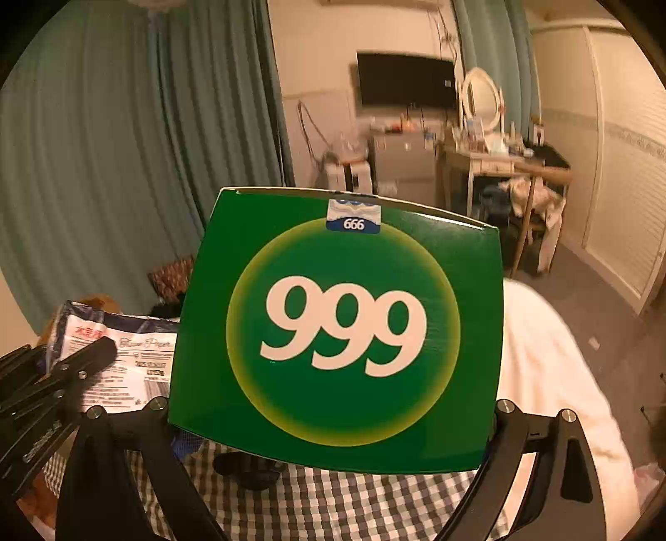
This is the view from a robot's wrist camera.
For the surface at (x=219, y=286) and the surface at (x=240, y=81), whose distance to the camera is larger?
the surface at (x=240, y=81)
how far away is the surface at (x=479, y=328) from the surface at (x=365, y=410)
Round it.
around 0.04 m
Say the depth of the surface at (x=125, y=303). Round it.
around 1.04 m
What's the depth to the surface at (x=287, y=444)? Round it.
around 0.07 m
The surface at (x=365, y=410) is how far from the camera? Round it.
around 0.07 m
